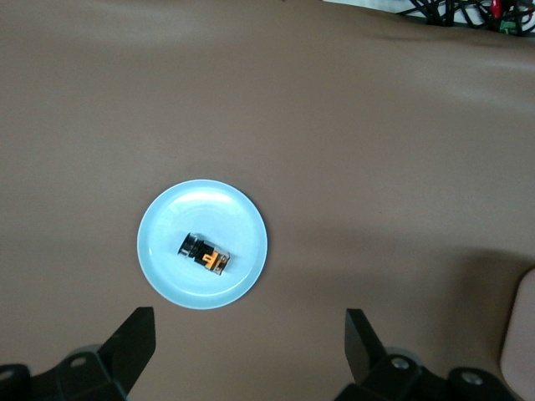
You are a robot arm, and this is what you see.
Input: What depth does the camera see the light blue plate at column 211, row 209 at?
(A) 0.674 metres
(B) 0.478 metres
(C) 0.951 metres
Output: (B) 0.478 metres
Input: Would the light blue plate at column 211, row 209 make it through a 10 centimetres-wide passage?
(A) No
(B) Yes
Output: (A) No
